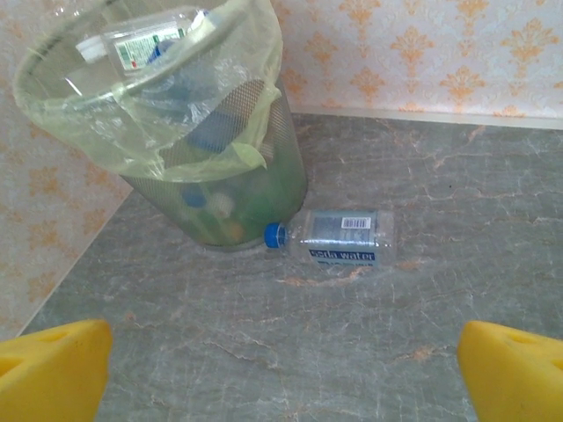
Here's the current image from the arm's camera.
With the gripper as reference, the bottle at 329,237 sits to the right.
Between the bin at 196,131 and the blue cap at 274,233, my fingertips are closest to the bin.
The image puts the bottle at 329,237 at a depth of 39.2 cm.
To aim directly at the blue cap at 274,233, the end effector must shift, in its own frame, down.
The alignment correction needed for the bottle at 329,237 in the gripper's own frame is 5.0 cm right and 13.0 cm down.
